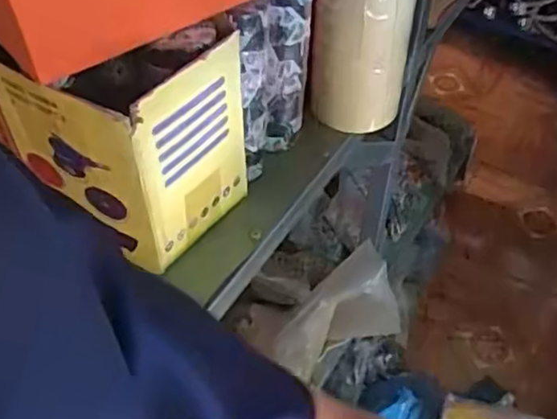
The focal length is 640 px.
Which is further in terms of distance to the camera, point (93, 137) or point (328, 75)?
point (328, 75)

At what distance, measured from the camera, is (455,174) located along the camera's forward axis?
1536 mm

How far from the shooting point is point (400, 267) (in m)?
1.38

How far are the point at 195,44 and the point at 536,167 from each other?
1606mm

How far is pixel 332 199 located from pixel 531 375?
564 millimetres

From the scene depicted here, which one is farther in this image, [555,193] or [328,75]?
[555,193]

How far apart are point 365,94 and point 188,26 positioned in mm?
228

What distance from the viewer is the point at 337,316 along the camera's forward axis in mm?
979

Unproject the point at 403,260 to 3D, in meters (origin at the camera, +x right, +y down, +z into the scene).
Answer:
(0.273, 0.110, 1.390)

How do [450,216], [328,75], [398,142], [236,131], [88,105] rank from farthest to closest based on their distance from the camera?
[450,216], [398,142], [328,75], [236,131], [88,105]

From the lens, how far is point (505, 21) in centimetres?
186.6

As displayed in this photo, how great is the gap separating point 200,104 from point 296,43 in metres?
0.14

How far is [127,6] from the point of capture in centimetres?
45.9

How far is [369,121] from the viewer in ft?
2.15

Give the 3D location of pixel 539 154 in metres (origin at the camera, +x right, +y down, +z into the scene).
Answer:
(0.769, -0.164, 1.847)

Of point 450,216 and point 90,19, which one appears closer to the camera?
point 90,19

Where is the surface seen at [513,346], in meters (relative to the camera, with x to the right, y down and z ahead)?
(0.493, 0.286, 1.321)

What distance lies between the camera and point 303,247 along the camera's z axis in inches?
46.34

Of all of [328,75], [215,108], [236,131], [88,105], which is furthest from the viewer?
[328,75]

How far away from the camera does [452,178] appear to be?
154.6 cm

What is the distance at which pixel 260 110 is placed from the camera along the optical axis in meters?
0.58

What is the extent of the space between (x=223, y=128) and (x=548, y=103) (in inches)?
61.45

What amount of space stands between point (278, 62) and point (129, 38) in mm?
143
